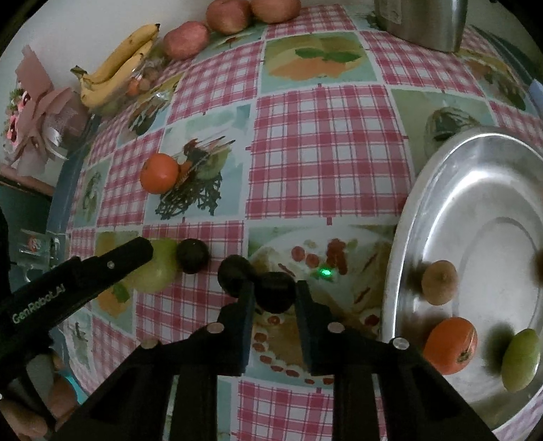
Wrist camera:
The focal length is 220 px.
What depth does the camera see point (x=325, y=93) at? 166 mm.
Please report the distance between the lens and point (x=124, y=259). 109 mm.
If I drew a straight line from point (x=124, y=259) to point (x=268, y=47), how long would it be? 273 mm.
How far is point (x=400, y=307) located from point (x=325, y=93)? 176 mm.
how far point (x=310, y=96) from point (x=279, y=278) 155 mm.
is the camera less than 300 mm away from point (x=310, y=96)
(yes/no) Yes.
